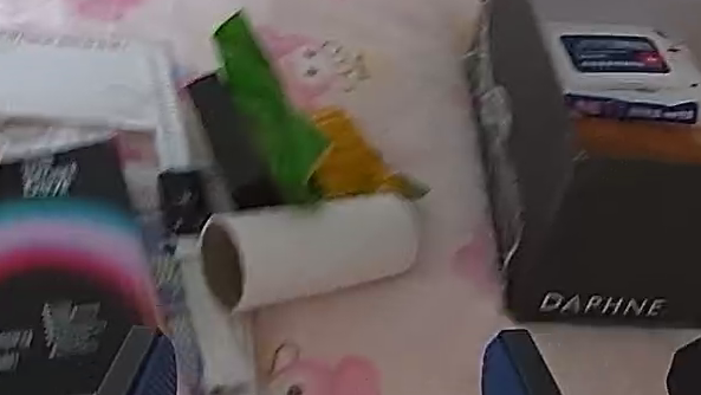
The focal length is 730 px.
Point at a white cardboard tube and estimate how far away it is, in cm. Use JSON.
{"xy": [290, 250], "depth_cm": 31.3}
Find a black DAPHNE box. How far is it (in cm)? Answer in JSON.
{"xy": [598, 239], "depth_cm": 33.1}
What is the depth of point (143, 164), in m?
0.371
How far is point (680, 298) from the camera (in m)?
0.358
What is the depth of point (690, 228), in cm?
32.5
